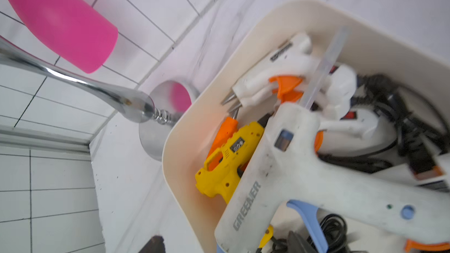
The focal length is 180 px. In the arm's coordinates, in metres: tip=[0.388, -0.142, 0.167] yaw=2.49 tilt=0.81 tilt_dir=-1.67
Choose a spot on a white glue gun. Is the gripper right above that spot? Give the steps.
White glue gun: at (290, 172)
Where the gripper would land: (255, 219)
Error right in the picture ≈ 0.029 m
Error up in the picture ≈ 0.035 m
Picture right, in the arm's axes = (cos(yaw), sin(yaw)) = (cos(2.49), sin(2.49)) = (-0.795, 0.606)
Picture up, in the arm's axes = (-sin(yaw), cos(yaw)) = (-0.606, -0.795)
Move = error right × picture right + error up × picture up = 0.029 × (-0.795, 0.606) + 0.035 × (-0.606, -0.795) = (-0.044, -0.010) m
Target = tip + move = (0.388, -0.142) + (-0.044, -0.010) = (0.344, -0.152) m
Length of the move = √((-0.044)² + (-0.010)²) = 0.045 m
Lined up (within 0.02 m)? 0.045 ≥ 0.02, so no
